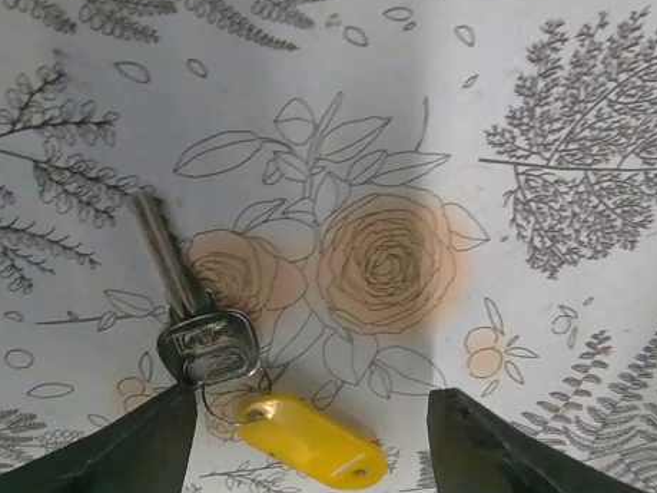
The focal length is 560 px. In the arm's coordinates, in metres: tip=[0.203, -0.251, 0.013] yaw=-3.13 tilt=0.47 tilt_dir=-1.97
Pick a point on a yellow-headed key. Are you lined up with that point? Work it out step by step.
Yellow-headed key: at (295, 433)
Going straight down, the gripper lands at: (303, 385)
Error right in the image ≈ -0.003 m
Error up in the image ≈ -0.013 m
Image right, in the arm's axes = (cos(yaw), sin(yaw)) = (cos(-3.13), sin(-3.13)) = (-1.000, -0.012)
Image up, in the arm's axes = (-sin(yaw), cos(yaw)) = (0.012, -1.000)
Move = error right * image right + error up * image up = -0.003 * (-1.000, -0.012) + (-0.013) * (0.012, -1.000) = (0.003, 0.013) m
New position = tip + move = (0.203, -0.251) + (0.003, 0.013) = (0.206, -0.238) m
Length of the move = sqrt(0.003^2 + 0.013^2) = 0.013 m
Lined up (within 0.02 m)? 0.013 < 0.02, so yes
